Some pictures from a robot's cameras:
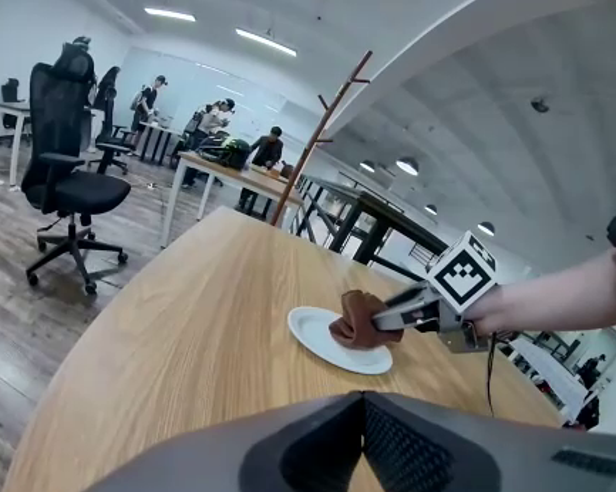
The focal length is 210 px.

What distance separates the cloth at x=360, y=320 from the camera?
29.3 cm

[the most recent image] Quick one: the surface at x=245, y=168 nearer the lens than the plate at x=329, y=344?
no

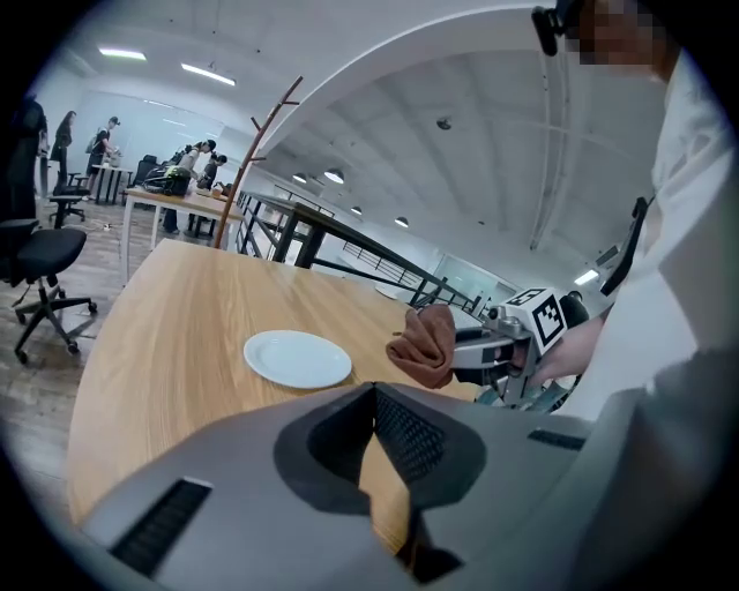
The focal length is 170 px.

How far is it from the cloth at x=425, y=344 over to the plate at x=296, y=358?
20.4 cm

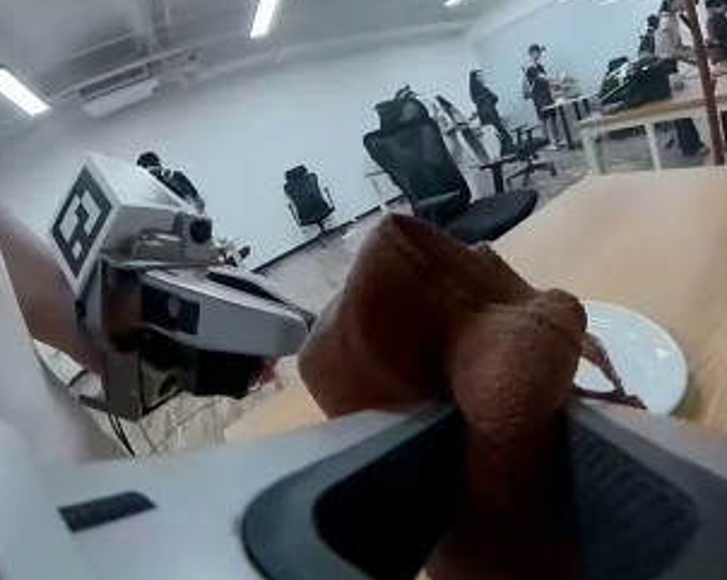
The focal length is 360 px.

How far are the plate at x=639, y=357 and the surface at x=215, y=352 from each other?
29.9 cm

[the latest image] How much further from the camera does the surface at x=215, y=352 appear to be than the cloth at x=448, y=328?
15.5 cm

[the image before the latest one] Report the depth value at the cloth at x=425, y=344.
17.0 cm

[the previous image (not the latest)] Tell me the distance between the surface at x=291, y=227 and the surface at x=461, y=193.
472.9 cm

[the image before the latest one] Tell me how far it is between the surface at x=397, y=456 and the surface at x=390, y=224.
649.2 cm

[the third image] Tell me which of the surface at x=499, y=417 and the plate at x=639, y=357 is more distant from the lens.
the plate at x=639, y=357

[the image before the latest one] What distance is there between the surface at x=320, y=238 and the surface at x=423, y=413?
90.3 cm

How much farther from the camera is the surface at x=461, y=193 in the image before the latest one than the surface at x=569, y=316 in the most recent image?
372.4 cm

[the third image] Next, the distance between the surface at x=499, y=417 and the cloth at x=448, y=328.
2.9 cm

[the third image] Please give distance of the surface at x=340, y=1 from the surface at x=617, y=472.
631.8 cm

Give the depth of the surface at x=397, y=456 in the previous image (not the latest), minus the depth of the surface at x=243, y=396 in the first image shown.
-10.1 cm

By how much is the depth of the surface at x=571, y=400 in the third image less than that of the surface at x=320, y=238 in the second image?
76.2 cm

